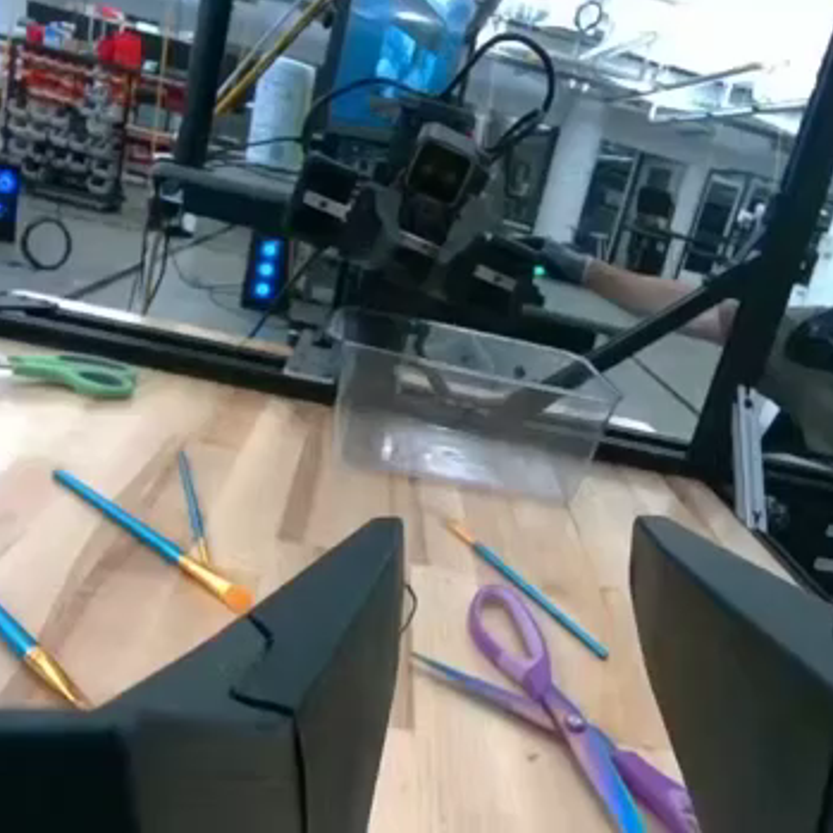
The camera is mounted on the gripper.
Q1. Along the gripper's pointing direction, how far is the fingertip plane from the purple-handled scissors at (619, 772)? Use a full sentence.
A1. To be level with the purple-handled scissors at (619, 772), the gripper must still advance 0.182 m.

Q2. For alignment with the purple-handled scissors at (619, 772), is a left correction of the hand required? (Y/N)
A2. N

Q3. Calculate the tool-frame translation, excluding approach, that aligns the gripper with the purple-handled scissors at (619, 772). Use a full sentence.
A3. The alignment correction needed for the purple-handled scissors at (619, 772) in the tool frame is 0.067 m right and 0.224 m down.

